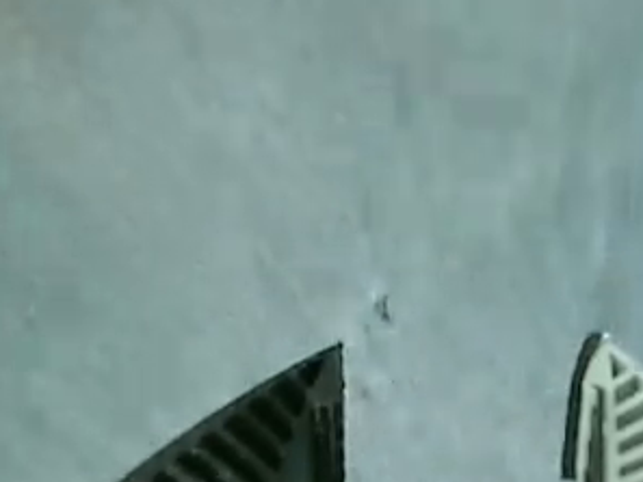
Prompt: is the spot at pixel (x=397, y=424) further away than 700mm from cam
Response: No.

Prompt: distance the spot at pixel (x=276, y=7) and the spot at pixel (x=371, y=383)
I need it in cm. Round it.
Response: 11cm.

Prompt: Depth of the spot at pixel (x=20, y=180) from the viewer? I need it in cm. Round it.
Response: 31cm.

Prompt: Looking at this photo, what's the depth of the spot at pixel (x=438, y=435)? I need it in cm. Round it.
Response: 28cm.

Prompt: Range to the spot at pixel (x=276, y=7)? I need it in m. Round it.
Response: 0.28m.

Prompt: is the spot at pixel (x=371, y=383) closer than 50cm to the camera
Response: Yes.

